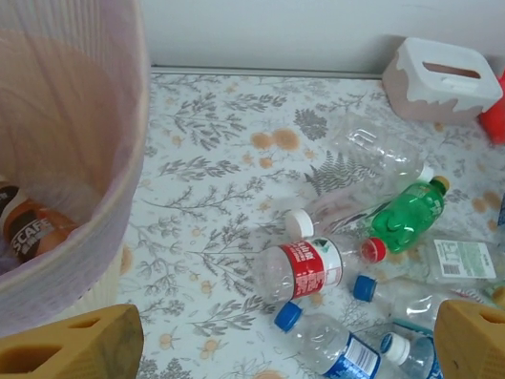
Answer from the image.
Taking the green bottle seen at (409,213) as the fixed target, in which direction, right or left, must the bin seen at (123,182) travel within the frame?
right
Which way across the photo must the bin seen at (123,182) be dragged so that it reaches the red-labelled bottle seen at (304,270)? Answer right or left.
right
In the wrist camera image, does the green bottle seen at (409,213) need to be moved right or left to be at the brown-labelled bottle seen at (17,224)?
left
